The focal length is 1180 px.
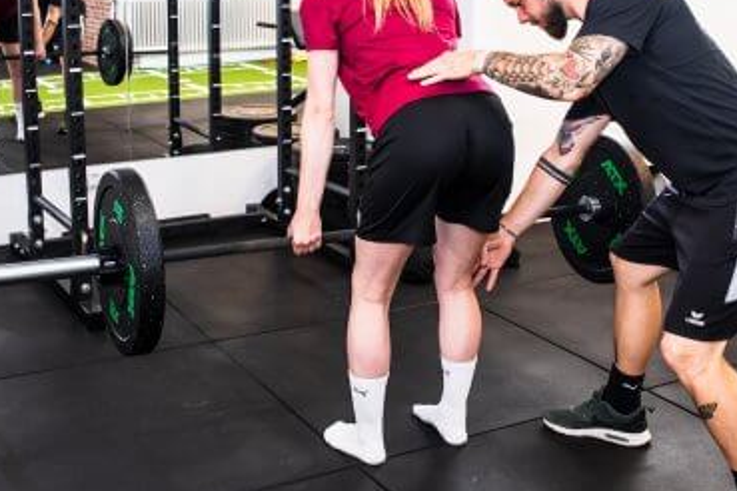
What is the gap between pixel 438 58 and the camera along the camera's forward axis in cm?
214

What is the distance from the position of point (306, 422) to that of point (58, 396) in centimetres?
65

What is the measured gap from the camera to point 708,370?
2.09 m

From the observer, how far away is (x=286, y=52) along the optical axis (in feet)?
13.2

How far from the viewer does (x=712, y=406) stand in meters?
2.08

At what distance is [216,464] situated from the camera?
2.63 m

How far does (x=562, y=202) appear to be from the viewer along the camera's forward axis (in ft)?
8.91

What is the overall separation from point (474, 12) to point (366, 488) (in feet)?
7.61

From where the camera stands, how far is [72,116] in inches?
133

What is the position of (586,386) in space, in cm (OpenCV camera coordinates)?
(56, 36, 304)

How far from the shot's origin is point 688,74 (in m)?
2.00

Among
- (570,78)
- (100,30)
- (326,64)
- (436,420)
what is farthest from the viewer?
(100,30)

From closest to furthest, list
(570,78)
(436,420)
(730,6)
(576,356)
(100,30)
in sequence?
(570,78) → (436,420) → (576,356) → (100,30) → (730,6)

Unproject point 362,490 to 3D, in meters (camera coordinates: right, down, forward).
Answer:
(-0.01, 0.51, 2.50)

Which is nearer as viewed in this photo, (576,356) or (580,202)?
(580,202)

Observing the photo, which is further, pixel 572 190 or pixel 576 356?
pixel 576 356

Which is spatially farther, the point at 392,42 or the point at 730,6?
the point at 730,6

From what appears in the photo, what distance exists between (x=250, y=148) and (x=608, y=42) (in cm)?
292

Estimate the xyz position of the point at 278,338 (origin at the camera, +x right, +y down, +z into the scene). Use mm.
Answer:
(-253, 262, 3406)

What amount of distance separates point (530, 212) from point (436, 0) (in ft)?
1.52

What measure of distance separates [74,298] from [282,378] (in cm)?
83

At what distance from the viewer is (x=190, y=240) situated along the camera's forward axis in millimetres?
4440

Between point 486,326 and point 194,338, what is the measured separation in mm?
845
